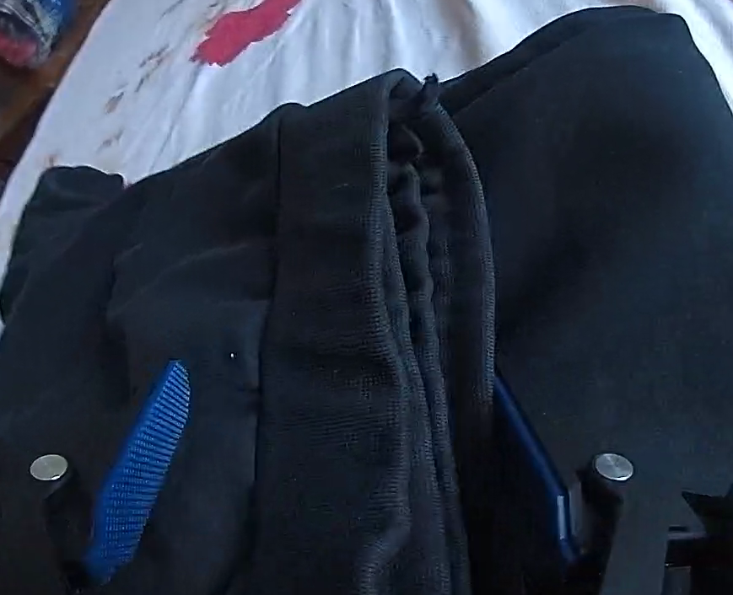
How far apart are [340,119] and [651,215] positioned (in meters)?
0.082

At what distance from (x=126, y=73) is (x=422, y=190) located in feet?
1.488

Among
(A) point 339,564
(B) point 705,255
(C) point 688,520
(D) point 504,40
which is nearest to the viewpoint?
(C) point 688,520

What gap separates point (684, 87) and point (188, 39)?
41.3cm

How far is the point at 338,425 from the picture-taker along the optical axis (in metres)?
0.102

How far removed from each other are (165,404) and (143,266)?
0.231 ft

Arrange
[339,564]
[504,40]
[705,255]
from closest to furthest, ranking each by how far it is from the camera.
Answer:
[339,564] < [705,255] < [504,40]

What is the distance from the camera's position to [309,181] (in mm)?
120

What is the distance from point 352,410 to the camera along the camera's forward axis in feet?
0.333

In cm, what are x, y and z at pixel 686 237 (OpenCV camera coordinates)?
(7.9, -1.2, 11.0)

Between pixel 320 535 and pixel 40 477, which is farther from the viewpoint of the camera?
pixel 320 535

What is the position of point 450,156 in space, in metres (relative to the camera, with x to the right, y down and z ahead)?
(0.021, -0.034, 0.122)

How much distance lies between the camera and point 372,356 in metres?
0.102

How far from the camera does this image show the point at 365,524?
9.0cm

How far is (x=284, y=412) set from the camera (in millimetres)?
108

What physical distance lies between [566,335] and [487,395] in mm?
29

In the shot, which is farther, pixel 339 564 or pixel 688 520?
pixel 339 564

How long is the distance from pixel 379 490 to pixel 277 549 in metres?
0.025

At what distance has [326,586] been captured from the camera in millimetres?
85

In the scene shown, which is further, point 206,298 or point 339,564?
point 206,298

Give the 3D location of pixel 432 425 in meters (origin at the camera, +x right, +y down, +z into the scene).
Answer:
(0.013, 0.025, 0.100)

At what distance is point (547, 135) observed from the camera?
0.130 meters

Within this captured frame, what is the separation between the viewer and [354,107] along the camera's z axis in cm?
11.9
